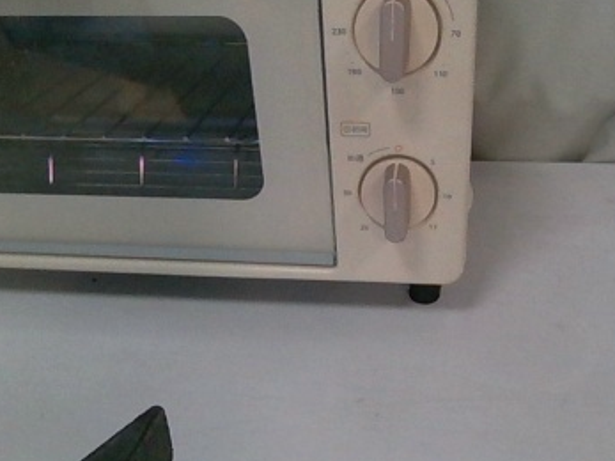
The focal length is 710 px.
1. Please tell me if, in the camera image, the end effector must shift up or down to be aimed at the knob at pixel (396, 27).
Up.
2. How much do the fingers need to go left or right to get in line with the knob at pixel (396, 27)? Report lengths in cm.
0.5 centimeters to the left.
3. would 30 centimeters of forward travel leave the gripper short of the knob at pixel (396, 27)
No.
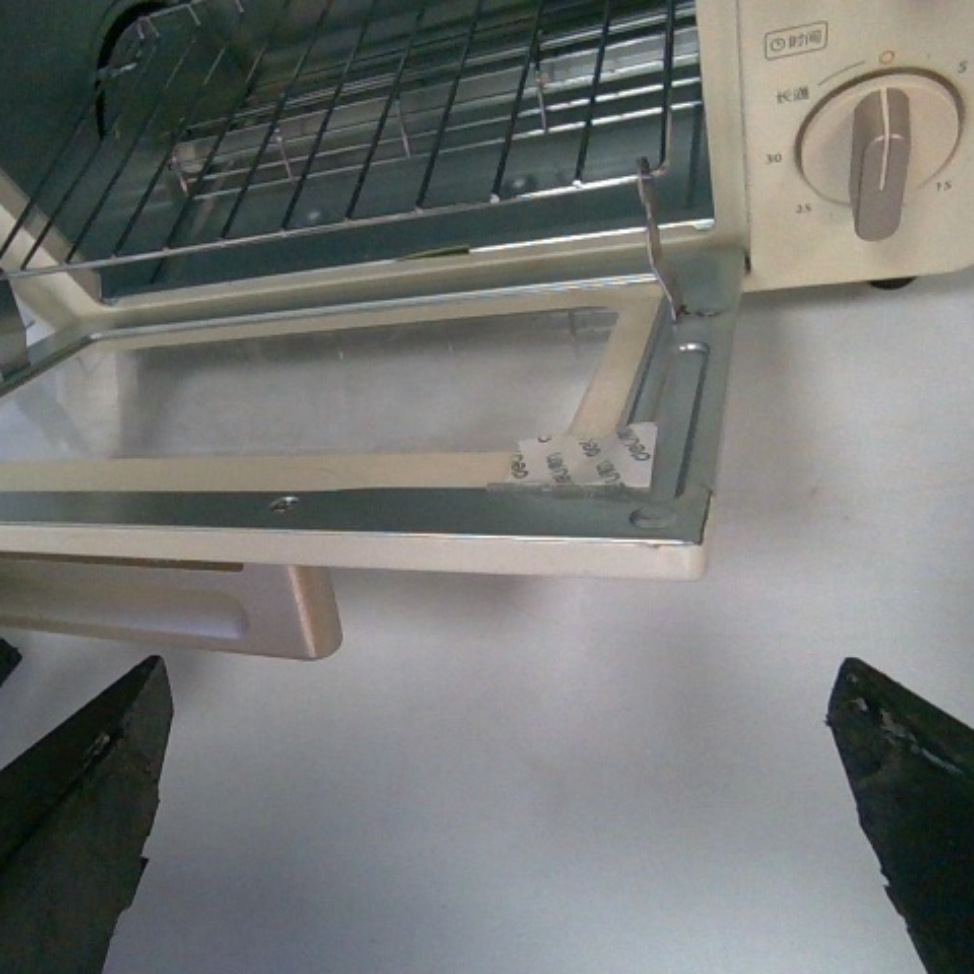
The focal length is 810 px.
4. Please tell me if, in the camera image, the end effector must shift up or down to be aimed at the knob at pixel (877, 141).
Up.
5. How much do the fingers need to go left or right to get in line with the knob at pixel (877, 141)? Report lengths in cm.
9.8 centimeters to the right.
6. would 5 centimeters of forward travel leave the gripper short of the knob at pixel (877, 141)
Yes.
